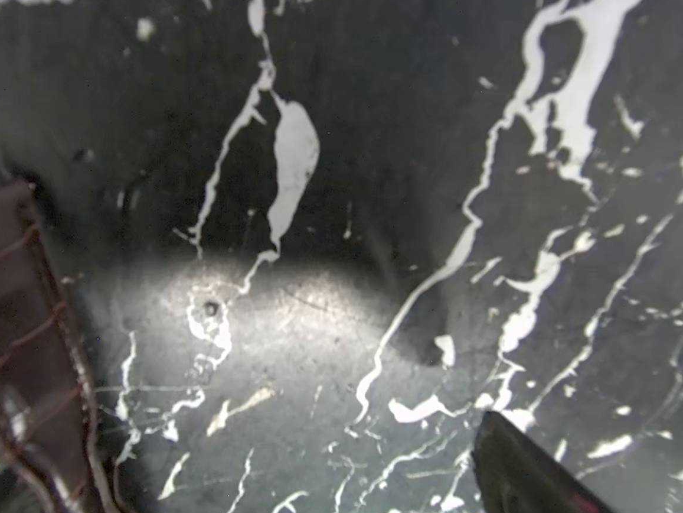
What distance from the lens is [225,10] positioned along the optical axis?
54 mm

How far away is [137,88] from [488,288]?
8.3 cm

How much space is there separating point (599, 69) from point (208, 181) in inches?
2.90

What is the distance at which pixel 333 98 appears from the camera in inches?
2.57

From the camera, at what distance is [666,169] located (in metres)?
0.094

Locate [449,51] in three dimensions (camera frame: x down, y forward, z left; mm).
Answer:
(-33, 67, -18)

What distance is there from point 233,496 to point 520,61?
11.9 cm

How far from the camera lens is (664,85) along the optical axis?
0.270 feet

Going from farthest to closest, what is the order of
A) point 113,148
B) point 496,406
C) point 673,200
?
point 496,406, point 673,200, point 113,148

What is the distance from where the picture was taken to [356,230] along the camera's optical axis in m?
0.079

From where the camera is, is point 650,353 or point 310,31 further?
point 650,353

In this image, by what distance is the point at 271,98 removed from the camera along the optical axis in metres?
0.062

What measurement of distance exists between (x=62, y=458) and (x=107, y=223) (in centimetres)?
3.9

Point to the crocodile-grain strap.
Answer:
[5, 331]

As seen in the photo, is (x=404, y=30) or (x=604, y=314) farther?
(x=604, y=314)

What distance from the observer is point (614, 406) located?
0.462ft

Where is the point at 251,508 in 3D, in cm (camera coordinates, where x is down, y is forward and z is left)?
(6.6, 11.8, 2.7)

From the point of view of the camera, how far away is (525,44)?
0.071 meters
